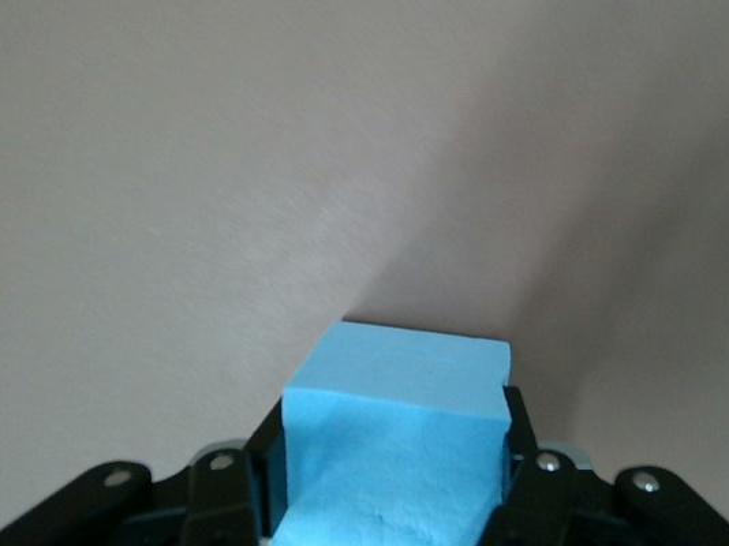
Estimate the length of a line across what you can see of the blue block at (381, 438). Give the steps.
True span ≈ 5.4 cm
Opposite edges: (286, 432), (502, 446)
Span in pixels = sqrt((502 - 286)^2 + (446 - 432)^2) = 216 px
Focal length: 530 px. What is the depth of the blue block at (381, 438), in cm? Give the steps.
Distance from the camera = focal length * true span / span in pixels = 530 * 5.4 / 216 = 13.2 cm
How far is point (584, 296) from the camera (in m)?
0.179
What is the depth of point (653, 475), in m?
0.106
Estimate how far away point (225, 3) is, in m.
0.184
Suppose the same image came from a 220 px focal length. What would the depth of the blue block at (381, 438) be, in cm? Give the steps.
Distance from the camera = focal length * true span / span in pixels = 220 * 5.4 / 216 = 5.5 cm
